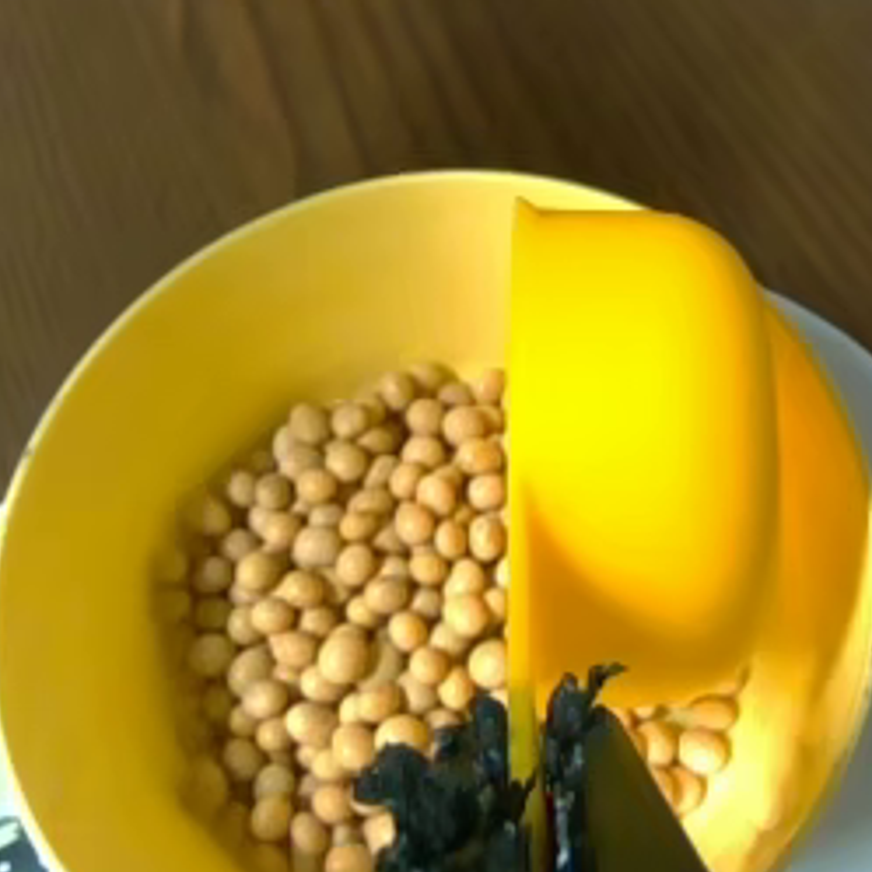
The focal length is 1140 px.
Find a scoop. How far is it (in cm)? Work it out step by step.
Location: (639, 320)
Endpoints: (642, 211), (642, 702)
Size in the image = 702 − 211 = 491 px
Physical size ≈ 5.4 cm
Depth = focal length × physical size ÷ size in the image = 1140 × 5.4 ÷ 491 = 12.5 cm
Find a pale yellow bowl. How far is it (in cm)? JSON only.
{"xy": [351, 288], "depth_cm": 18.8}
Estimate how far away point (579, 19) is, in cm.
30.1
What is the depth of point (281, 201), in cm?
28.4
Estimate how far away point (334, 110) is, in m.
0.296
